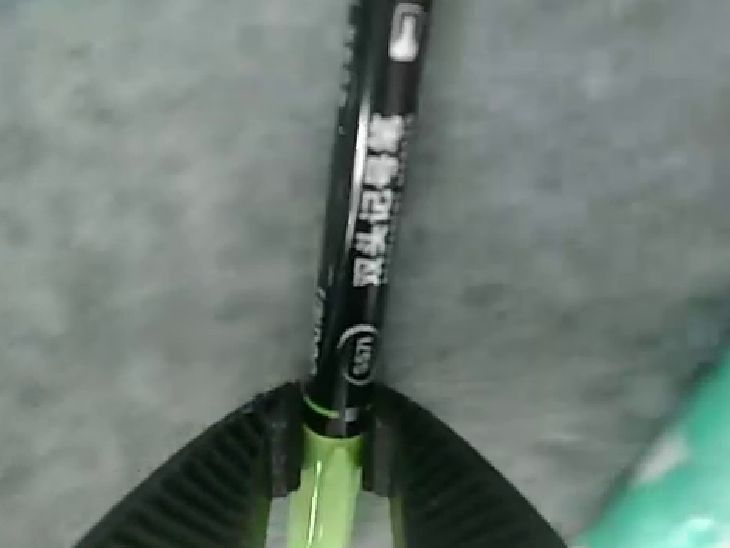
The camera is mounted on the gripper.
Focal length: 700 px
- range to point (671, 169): 10 cm
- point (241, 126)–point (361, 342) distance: 4 cm
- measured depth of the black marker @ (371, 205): 9 cm
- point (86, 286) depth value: 12 cm
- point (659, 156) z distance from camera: 10 cm
